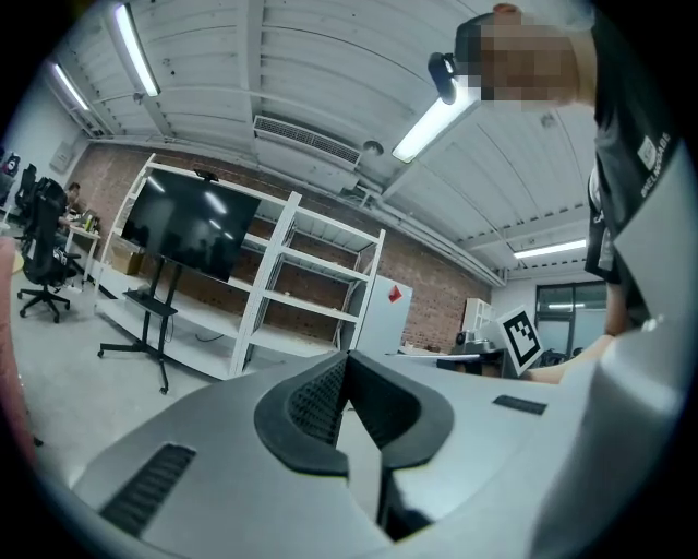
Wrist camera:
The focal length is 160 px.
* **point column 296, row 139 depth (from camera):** 1.42 meters.
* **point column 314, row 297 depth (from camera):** 2.02 meters.
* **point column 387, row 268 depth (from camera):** 2.41 meters.
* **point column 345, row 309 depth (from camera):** 2.08 meters.
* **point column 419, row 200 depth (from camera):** 2.20 meters.
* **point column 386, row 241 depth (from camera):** 2.47 meters.
